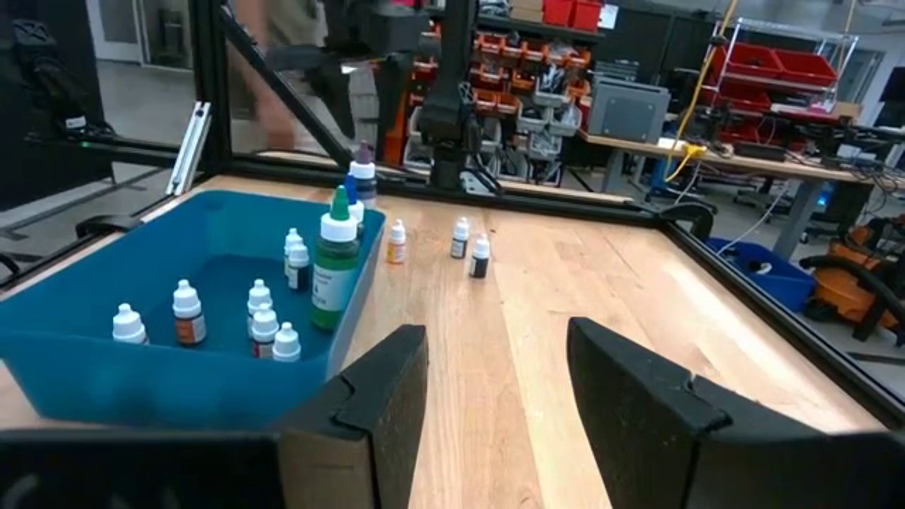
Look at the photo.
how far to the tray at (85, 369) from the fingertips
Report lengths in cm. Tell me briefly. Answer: 23.4 cm in a straight line.
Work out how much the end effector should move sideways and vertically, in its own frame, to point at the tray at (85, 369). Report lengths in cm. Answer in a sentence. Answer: It's 19.8 cm to the left and 7.8 cm down in the gripper's frame.
